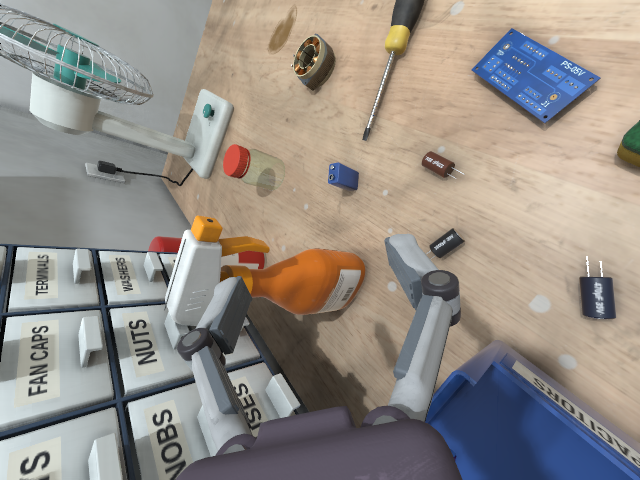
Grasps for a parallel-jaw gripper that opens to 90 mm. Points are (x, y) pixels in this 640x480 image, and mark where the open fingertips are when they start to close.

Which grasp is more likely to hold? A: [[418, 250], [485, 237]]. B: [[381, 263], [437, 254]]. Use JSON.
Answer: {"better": "A", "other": "finger_hits_object"}

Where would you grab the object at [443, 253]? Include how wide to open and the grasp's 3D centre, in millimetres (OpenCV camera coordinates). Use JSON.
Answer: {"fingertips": [[437, 229], [461, 259]], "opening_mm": 40, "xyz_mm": [135, 4, 283]}

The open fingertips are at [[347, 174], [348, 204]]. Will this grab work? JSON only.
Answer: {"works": false, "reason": "finger_hits_object"}

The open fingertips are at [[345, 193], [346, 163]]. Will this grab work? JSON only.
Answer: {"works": true}

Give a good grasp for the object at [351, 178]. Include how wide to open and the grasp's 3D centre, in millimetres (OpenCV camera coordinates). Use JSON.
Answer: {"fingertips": [[343, 202], [350, 155]], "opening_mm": 63, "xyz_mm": [36, -82, 364]}

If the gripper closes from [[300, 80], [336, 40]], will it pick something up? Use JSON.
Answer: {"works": true}

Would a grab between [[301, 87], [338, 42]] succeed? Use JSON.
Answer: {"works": true}

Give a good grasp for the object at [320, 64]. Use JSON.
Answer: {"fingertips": [[303, 91], [334, 38]]}

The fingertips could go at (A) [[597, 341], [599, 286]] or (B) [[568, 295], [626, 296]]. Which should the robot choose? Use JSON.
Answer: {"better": "B", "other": "finger_hits_object"}

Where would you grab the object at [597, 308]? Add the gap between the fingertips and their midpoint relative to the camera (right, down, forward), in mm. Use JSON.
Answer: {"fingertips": [[560, 295], [636, 299]], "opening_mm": 40, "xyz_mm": [213, 44, 208]}

